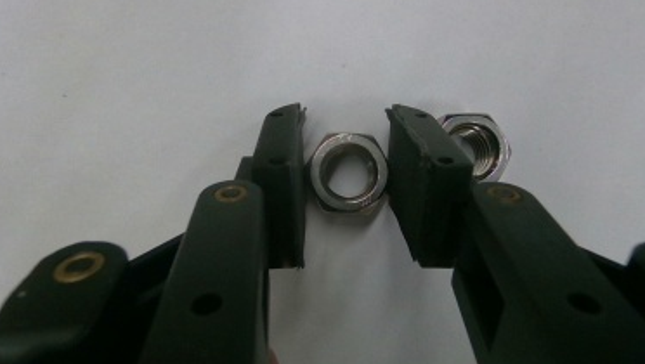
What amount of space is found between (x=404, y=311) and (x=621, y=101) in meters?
0.092

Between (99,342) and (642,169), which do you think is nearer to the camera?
(99,342)

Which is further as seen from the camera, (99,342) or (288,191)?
(288,191)

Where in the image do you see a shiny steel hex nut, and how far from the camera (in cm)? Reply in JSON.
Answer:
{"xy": [352, 172], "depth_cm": 10.0}

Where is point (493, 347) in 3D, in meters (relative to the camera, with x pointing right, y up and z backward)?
(0.030, -0.030, -0.067)

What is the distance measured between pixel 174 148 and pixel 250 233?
52 millimetres

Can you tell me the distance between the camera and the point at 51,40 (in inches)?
4.23

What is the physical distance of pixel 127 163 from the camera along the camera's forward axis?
10.6 centimetres

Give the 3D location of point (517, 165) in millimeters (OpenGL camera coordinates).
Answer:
(58, 5, -111)

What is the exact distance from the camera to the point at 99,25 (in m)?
0.108

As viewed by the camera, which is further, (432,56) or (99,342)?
(432,56)

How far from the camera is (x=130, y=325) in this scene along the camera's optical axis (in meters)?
0.065

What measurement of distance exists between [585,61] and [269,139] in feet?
0.327

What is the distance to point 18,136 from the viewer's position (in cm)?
10.6

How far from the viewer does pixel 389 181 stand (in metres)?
0.098

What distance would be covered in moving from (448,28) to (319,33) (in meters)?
0.039

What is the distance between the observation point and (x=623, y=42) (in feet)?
0.373

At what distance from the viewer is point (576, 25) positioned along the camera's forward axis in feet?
0.372
